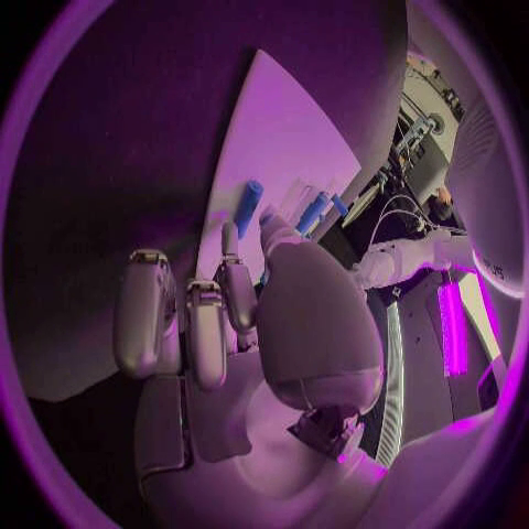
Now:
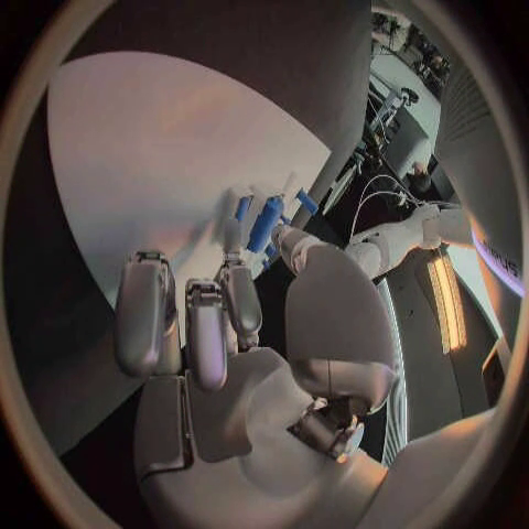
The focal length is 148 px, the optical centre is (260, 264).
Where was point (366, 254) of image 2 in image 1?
[381, 262]
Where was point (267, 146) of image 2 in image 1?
[325, 154]
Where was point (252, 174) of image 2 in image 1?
[312, 171]
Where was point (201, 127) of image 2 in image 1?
[300, 132]
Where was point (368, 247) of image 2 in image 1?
[384, 256]
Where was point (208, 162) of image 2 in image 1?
[296, 155]
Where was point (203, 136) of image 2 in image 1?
[300, 137]
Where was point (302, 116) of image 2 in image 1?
[348, 137]
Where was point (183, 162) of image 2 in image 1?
[286, 149]
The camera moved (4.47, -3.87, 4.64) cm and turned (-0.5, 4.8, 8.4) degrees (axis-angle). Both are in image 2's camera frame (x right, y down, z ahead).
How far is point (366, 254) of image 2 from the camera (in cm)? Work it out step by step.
Match in image 1: (381, 262)
Lens distortion: too large to triangulate
Estimated depth: about 31.4 cm
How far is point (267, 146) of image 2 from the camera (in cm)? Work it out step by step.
Match in image 1: (325, 154)
Lens distortion: too large to triangulate
Estimated depth: about 11.4 cm
